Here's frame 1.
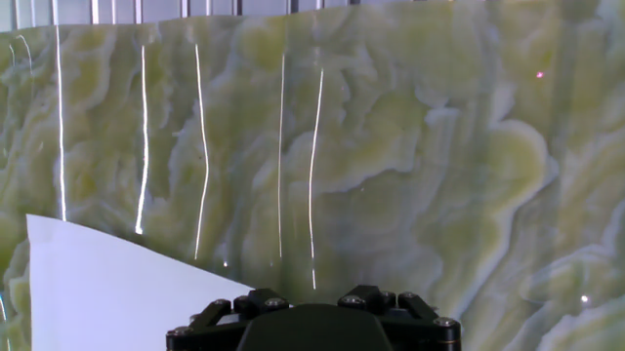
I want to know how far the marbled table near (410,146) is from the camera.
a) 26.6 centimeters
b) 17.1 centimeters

a) 26.6 centimeters

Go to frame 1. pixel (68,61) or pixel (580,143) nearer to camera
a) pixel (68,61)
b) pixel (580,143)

b) pixel (580,143)

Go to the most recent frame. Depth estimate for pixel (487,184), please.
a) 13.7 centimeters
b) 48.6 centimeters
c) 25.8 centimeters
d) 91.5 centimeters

c) 25.8 centimeters

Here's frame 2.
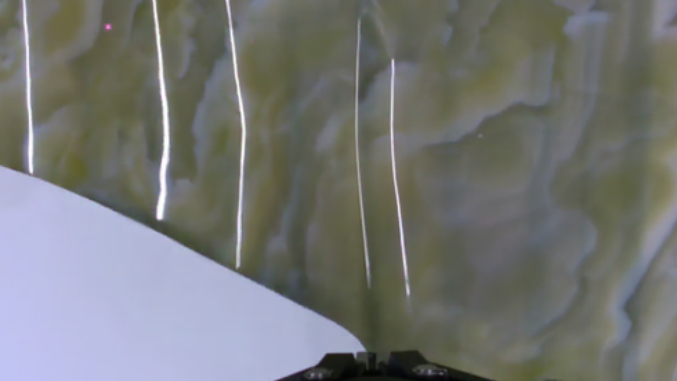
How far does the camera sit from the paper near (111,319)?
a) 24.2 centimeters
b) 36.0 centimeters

b) 36.0 centimeters

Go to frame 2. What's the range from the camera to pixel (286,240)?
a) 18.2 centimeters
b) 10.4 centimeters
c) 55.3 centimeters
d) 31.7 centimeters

d) 31.7 centimeters

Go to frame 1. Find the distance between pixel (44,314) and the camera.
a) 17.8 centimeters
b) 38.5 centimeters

b) 38.5 centimeters

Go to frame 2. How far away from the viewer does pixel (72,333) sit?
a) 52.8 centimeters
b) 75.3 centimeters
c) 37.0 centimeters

c) 37.0 centimeters

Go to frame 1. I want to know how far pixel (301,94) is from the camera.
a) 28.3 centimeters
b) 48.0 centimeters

a) 28.3 centimeters

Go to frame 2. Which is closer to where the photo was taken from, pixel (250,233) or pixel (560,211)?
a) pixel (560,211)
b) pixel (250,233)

a) pixel (560,211)

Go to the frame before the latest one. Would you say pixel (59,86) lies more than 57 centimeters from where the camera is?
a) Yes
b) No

b) No

